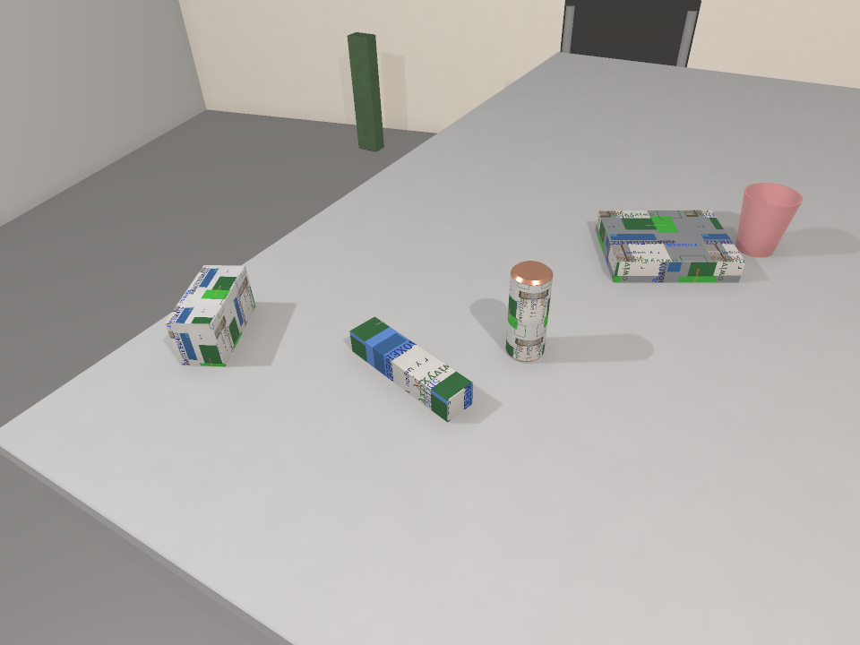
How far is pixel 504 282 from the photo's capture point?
38.68 inches

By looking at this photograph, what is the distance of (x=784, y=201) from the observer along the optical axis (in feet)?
3.301

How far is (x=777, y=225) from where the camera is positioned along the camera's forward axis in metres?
0.971

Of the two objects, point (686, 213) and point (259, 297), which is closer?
point (259, 297)

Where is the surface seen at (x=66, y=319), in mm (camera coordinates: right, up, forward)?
(-1255, 11, 2110)

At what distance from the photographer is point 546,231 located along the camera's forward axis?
1.105 metres

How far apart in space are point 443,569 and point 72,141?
121.20 inches

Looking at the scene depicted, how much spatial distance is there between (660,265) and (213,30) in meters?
3.310

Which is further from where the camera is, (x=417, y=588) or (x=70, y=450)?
(x=70, y=450)

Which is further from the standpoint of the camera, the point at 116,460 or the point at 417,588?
the point at 116,460

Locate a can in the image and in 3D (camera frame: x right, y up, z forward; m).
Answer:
(528, 310), at (0.124, 0.015, 0.774)

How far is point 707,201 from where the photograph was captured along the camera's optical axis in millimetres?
1179

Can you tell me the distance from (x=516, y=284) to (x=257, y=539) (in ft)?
1.363

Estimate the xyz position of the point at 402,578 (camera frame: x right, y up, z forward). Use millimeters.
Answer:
(-27, -249, 594)

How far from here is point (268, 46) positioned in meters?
3.367

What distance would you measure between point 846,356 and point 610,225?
39.3 centimetres

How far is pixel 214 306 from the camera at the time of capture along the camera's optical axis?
2.700ft

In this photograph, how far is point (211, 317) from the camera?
80.4 centimetres
